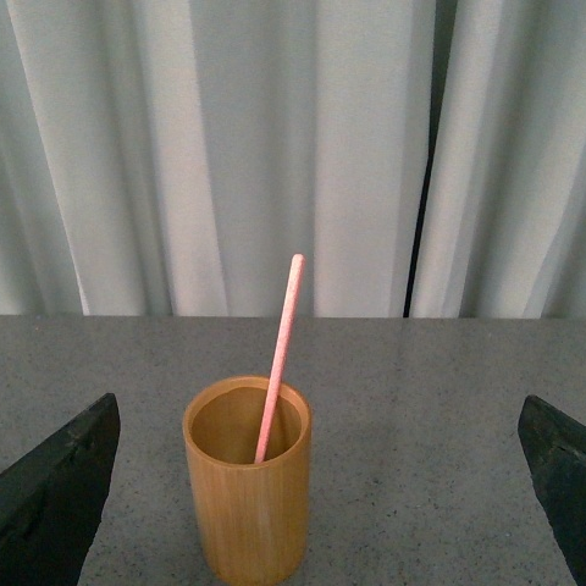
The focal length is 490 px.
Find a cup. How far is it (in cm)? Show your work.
Pixel: (252, 506)
Edge pixels: (191, 481), (308, 481)
Size in the image = 308 - 191 = 117 px
Physical size ≈ 7.4 cm
Depth = focal length * physical size / size in the image = 490 * 7.4 / 117 = 31.0 cm
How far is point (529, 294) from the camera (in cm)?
62.2
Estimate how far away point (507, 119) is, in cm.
55.2
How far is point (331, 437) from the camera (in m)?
0.462
